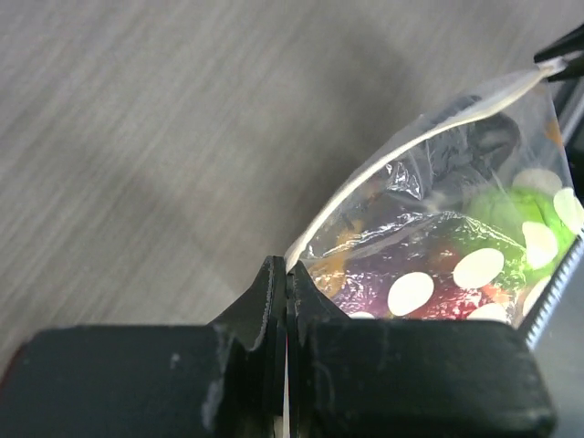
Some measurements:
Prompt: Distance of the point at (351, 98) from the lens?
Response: approx. 12.8 inches

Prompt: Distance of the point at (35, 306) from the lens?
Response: approx. 9.7 inches

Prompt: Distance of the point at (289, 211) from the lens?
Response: approx. 12.3 inches

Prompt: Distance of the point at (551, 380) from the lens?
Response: approx. 18.0 inches

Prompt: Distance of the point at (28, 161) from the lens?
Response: approx. 9.4 inches

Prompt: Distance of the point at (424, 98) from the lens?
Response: approx. 14.0 inches

